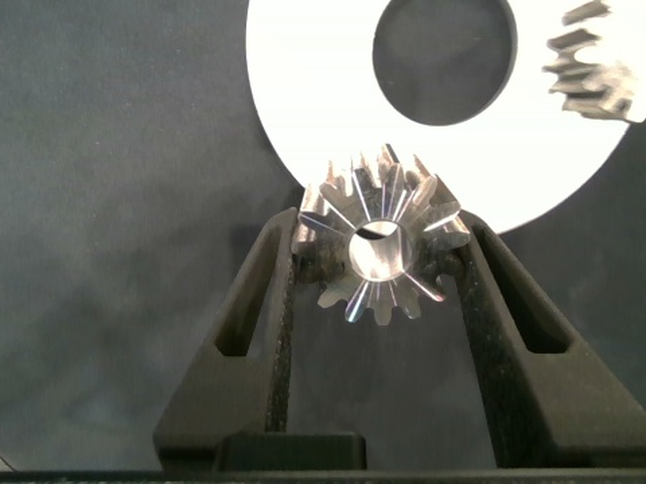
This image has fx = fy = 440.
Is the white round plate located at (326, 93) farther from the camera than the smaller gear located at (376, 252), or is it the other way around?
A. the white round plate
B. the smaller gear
A.
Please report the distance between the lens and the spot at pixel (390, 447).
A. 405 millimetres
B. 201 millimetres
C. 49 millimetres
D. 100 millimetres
B.
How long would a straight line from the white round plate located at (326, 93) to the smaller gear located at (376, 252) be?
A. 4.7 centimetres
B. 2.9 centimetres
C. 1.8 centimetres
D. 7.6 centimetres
D.
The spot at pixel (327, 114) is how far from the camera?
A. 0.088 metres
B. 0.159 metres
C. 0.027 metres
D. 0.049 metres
B.
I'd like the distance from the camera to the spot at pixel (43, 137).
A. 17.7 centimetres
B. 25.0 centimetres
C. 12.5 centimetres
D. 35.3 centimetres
A.
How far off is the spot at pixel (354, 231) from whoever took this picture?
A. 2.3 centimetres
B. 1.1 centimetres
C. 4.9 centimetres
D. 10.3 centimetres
D.
